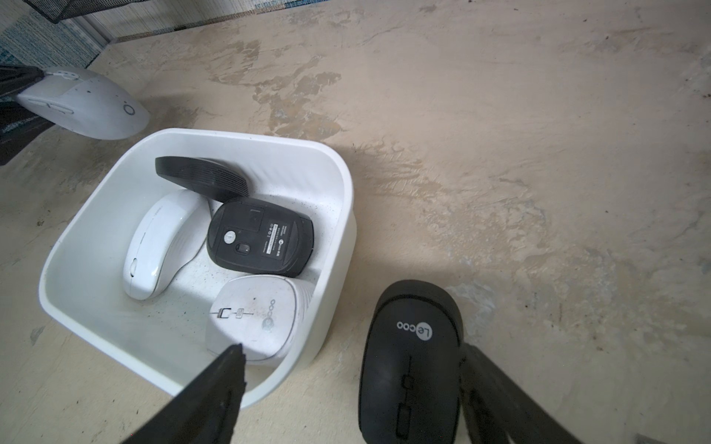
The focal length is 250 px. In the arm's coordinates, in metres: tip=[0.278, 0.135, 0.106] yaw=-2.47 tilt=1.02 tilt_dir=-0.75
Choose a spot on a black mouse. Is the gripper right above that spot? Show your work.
Black mouse: at (408, 398)
Spot straight below the gripper: (377, 369)
Error right in the image ≈ 0.017 m
Error up in the image ≈ -0.014 m
Image right, in the arm's axes = (cos(yaw), sin(yaw)) = (cos(-2.47), sin(-2.47)) = (-0.783, -0.622)
Image up, in the arm's axes = (-sin(yaw), cos(yaw)) = (0.622, -0.783)
Move = error right × image right + error up × image up = 0.017 × (-0.783, -0.622) + (-0.014) × (0.622, -0.783) = (-0.022, 0.000) m
Target = tip + move = (0.278, 0.135) + (-0.022, 0.000) = (0.256, 0.135) m
Length of the move = √((-0.022)² + 0.000²) = 0.022 m
Lined up (within 0.02 m)? 0.022 ≥ 0.02, so no
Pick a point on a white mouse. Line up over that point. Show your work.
White mouse: at (171, 232)
Spot straight below the gripper: (377, 369)
Error right in the image ≈ -0.190 m
Error up in the image ≈ 0.104 m
Image right, in the arm's axes = (cos(yaw), sin(yaw)) = (cos(-2.47), sin(-2.47)) = (-0.783, -0.622)
Image up, in the arm's axes = (-sin(yaw), cos(yaw)) = (0.622, -0.783)
Move = error right × image right + error up × image up = -0.190 × (-0.783, -0.622) + 0.104 × (0.622, -0.783) = (0.213, 0.037) m
Target = tip + move = (0.278, 0.135) + (0.213, 0.037) = (0.491, 0.172) m
Length of the move = √(0.213² + 0.037²) = 0.216 m
Lined up before moving (within 0.02 m)? 0.216 ≥ 0.02, so no
